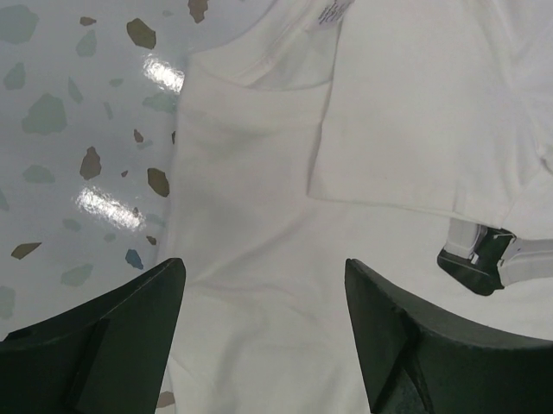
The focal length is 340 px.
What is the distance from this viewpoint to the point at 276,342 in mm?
265

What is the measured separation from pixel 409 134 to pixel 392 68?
50mm

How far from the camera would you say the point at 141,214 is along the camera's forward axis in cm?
22.4

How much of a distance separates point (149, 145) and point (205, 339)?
146 millimetres

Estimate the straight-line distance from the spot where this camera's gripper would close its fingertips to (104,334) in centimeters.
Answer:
7.7

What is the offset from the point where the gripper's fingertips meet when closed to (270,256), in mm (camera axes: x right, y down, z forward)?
(-1, 10, 102)

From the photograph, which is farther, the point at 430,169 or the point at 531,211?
the point at 531,211

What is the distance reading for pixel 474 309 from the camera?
0.998ft

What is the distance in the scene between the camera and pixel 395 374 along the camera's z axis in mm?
86

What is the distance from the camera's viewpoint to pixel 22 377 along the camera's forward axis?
0.179 ft

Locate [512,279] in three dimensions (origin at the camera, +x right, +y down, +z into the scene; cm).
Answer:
(21.3, 6.5, 30.8)

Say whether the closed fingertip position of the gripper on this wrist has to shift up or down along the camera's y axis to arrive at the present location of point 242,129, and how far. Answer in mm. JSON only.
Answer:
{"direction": "up", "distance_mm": 79}

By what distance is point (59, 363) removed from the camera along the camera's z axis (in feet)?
0.208

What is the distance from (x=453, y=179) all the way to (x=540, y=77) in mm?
112

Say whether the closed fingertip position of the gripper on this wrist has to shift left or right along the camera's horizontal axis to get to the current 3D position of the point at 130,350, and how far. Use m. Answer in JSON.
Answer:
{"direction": "left", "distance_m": 0.034}

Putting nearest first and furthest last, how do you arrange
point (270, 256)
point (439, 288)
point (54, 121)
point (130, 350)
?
point (130, 350)
point (54, 121)
point (270, 256)
point (439, 288)

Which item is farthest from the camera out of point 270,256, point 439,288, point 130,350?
point 439,288

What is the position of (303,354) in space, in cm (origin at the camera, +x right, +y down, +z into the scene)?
(1.8, 11.8, 27.3)

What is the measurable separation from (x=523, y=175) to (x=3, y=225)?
15.45 inches

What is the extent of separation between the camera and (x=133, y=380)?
0.095 meters

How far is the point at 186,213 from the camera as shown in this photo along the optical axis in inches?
9.09

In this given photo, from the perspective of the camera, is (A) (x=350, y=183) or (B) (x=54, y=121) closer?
(B) (x=54, y=121)

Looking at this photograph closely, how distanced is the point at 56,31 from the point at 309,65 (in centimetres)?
15.5

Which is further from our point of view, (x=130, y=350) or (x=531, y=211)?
(x=531, y=211)

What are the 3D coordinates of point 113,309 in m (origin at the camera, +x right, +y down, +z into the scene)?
(-0.044, 0.026, 0.088)

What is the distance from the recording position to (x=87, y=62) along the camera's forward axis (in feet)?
0.660

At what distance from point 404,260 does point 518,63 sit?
0.598 feet
